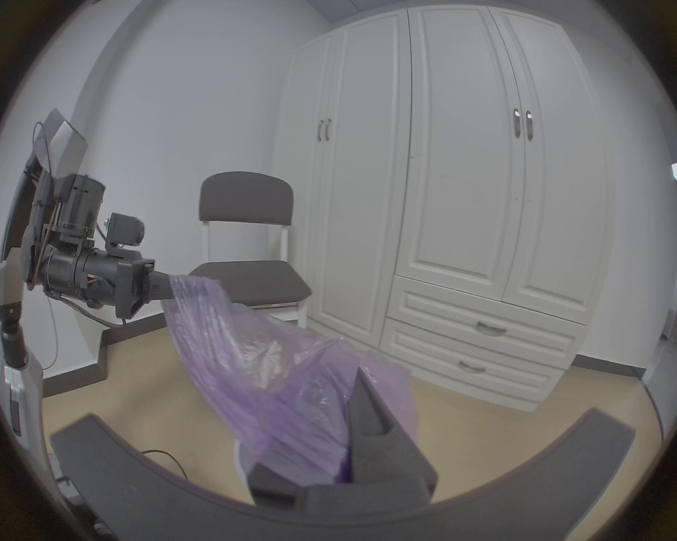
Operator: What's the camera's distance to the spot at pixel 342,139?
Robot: Around 69 centimetres
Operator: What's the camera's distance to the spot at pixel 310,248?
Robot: Around 91 centimetres
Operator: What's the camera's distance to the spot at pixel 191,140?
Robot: Around 69 centimetres
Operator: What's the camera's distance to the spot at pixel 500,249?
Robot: Around 46 centimetres
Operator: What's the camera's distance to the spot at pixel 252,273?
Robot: Around 57 centimetres
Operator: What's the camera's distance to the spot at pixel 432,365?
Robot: Around 66 centimetres
